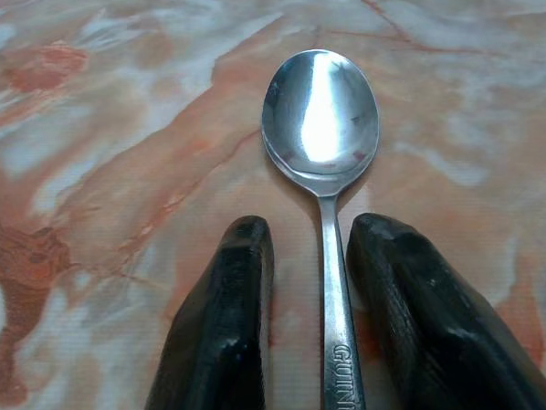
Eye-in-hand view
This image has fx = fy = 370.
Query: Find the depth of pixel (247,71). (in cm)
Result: About 16.6 cm from the camera.
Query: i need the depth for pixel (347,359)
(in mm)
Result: I'd say 85 mm.
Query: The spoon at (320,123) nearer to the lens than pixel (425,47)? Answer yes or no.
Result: yes
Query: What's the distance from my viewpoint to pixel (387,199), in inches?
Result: I'd estimate 4.5 in.
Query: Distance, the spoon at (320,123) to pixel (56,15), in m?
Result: About 0.193 m apart.
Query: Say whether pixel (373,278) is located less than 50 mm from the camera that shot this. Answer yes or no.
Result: no
